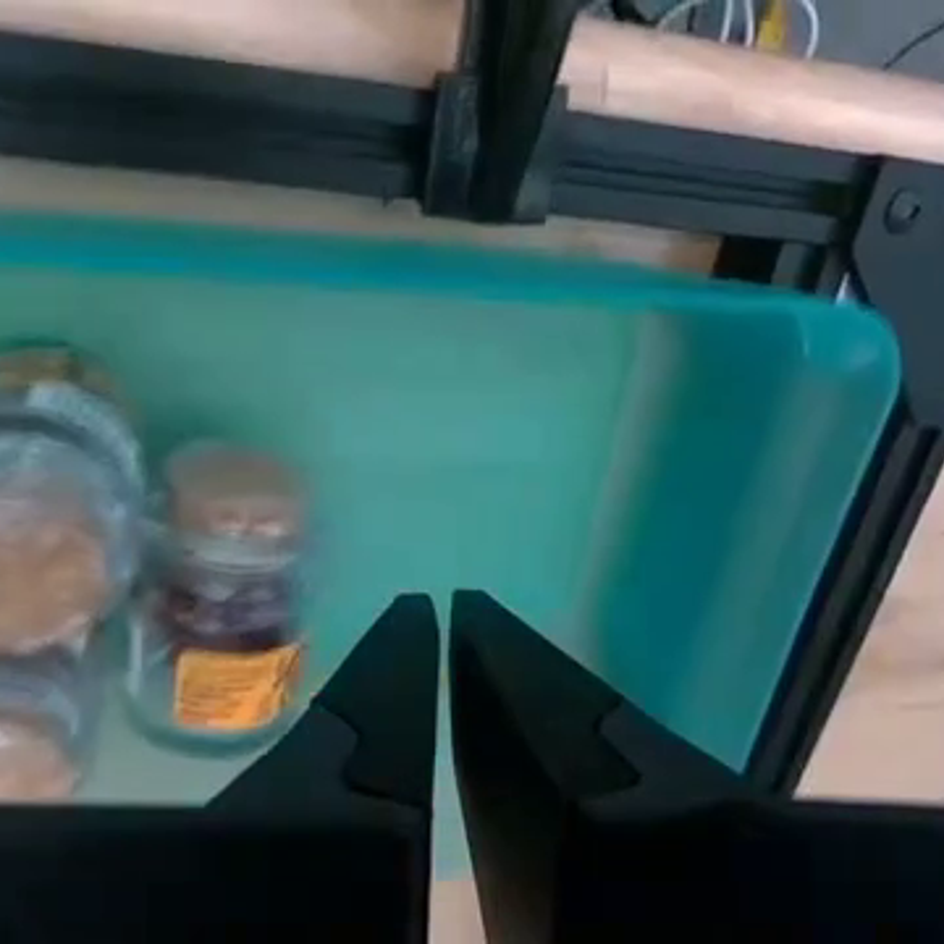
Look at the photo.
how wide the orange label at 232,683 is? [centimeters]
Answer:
2.3 cm
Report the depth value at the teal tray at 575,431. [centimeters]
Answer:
It's roughly 21.5 cm from the lens.
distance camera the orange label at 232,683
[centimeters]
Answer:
Looks like 16.5 cm.
